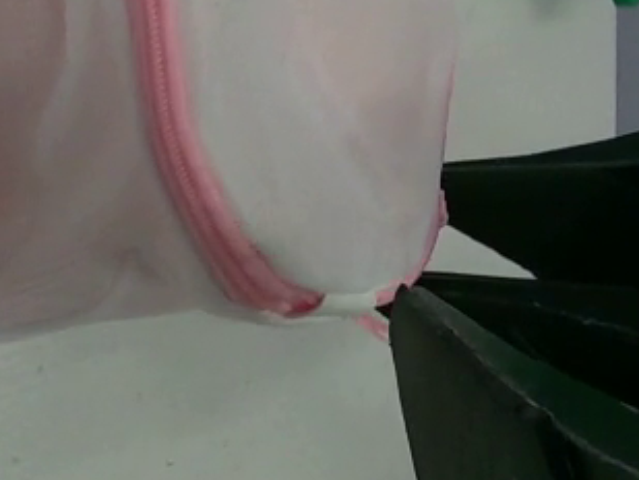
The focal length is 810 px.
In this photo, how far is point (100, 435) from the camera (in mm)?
307

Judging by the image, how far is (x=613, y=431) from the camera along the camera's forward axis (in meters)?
0.089

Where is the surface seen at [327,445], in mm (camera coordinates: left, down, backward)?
(-3, 104, -426)

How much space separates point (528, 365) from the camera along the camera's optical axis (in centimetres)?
11.0

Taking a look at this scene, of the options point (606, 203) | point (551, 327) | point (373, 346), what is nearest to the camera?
point (551, 327)

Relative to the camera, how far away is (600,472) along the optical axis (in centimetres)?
7.6

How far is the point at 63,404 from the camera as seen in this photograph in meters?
0.292

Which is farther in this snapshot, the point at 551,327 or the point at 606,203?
the point at 606,203

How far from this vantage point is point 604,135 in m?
0.686

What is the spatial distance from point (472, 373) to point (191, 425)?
0.256 meters

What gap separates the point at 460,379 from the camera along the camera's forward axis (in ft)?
0.373

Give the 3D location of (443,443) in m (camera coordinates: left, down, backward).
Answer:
(-0.017, 0.029, -0.121)

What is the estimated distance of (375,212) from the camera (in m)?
0.184

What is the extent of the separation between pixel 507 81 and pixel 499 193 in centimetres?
29.4

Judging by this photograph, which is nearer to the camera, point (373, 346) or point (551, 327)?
point (551, 327)

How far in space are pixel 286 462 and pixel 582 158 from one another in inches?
8.57

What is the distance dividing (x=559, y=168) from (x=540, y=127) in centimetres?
34.5

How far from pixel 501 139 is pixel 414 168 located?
35.7 centimetres

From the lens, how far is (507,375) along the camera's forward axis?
0.105 meters

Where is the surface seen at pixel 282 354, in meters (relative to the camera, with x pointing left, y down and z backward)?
(0.019, 0.053, -0.387)

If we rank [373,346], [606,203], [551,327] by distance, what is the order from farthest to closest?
[373,346], [606,203], [551,327]

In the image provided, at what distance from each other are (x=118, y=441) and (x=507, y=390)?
245 millimetres
